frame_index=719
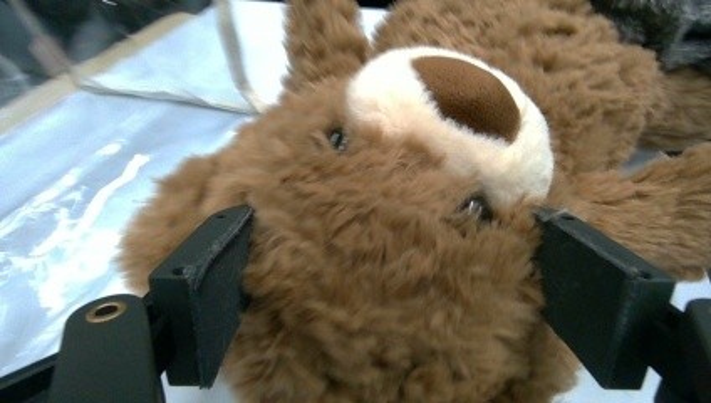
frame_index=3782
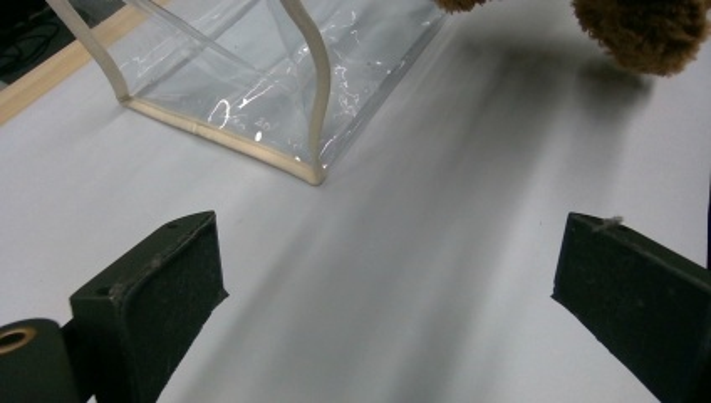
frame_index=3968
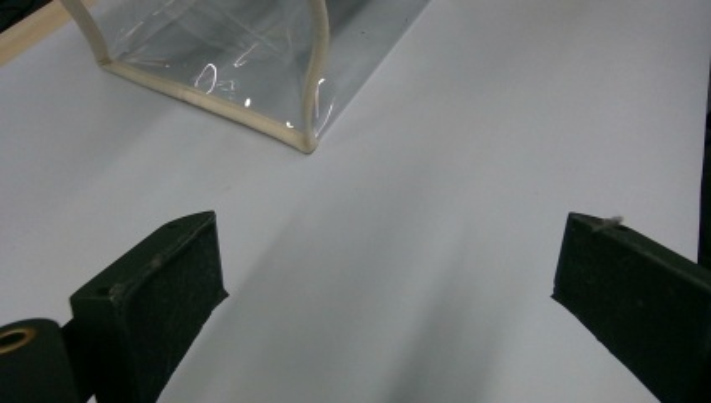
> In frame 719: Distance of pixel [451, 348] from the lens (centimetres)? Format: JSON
{"estimate_cm": 7.9}
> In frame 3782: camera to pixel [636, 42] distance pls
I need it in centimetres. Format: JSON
{"estimate_cm": 24.6}
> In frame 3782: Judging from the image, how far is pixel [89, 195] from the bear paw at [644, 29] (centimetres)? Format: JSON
{"estimate_cm": 39.9}
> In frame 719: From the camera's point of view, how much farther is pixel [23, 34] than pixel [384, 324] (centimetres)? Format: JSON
{"estimate_cm": 21.5}
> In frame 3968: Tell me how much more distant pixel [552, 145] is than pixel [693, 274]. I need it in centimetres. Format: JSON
{"estimate_cm": 17.4}
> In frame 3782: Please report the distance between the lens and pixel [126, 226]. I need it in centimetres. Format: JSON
{"estimate_cm": 24.3}
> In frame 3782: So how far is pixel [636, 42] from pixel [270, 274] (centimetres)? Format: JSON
{"estimate_cm": 28.7}
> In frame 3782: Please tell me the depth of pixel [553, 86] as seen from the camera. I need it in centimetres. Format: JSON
{"estimate_cm": 28.2}
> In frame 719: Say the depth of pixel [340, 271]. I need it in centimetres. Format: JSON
{"estimate_cm": 8.1}
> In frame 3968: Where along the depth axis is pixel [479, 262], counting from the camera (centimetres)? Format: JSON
{"estimate_cm": 19.8}
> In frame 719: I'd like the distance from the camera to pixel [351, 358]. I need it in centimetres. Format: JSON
{"estimate_cm": 7.8}
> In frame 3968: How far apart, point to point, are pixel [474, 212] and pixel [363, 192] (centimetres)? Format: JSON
{"estimate_cm": 6.7}
